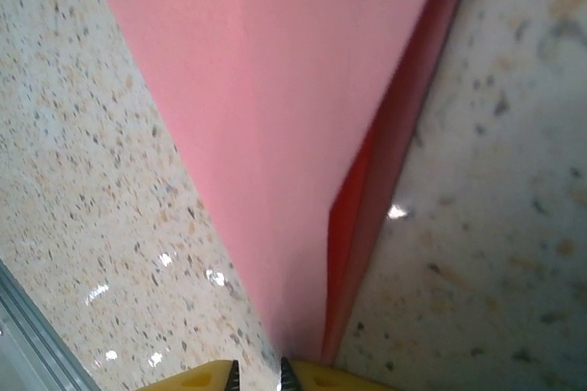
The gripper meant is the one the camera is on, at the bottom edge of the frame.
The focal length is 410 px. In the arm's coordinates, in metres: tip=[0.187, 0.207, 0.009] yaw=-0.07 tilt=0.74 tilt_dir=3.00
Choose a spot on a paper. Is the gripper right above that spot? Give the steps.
Paper: pixel (297, 132)
Where the gripper would land: (278, 366)
Offset right in the picture ≈ 0.005 m
Offset up in the picture ≈ 0.055 m
Picture right, in the arm's axes = (cos(yaw), sin(yaw)) = (cos(-0.07), sin(-0.07)) = (0.998, -0.070)
Picture up, in the arm's axes = (-sin(yaw), cos(yaw)) = (0.070, 0.998)
Move = offset right × picture right + offset up × picture up = 0.005 × (0.998, -0.070) + 0.055 × (0.070, 0.998) = (0.009, 0.055) m
New position = tip + move = (0.187, 0.207) + (0.009, 0.055) = (0.196, 0.262) m
Length of the move = √(0.009² + 0.055²) = 0.056 m
Lined up (within 0.02 m)? 0.056 ≥ 0.02, so no
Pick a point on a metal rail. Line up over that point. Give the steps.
Metal rail: pixel (17, 318)
Where the gripper would land: (278, 366)
Offset right in the picture ≈ -0.266 m
Offset up in the picture ≈ -0.117 m (measured parallel to the ground, though from here the point appears above the landing spot)
Picture right, in the arm's axes = (cos(yaw), sin(yaw)) = (cos(-0.07), sin(-0.07)) = (0.998, -0.070)
Picture up, in the arm's axes = (-sin(yaw), cos(yaw)) = (0.070, 0.998)
Move = offset right × picture right + offset up × picture up = -0.266 × (0.998, -0.070) + (-0.117) × (0.070, 0.998) = (-0.274, -0.098) m
New position = tip + move = (0.187, 0.207) + (-0.274, -0.098) = (-0.087, 0.109) m
Length of the move = √((-0.274)² + (-0.098)²) = 0.291 m
Lined up to begin with (within 0.02 m)? 0.291 ≥ 0.02, so no
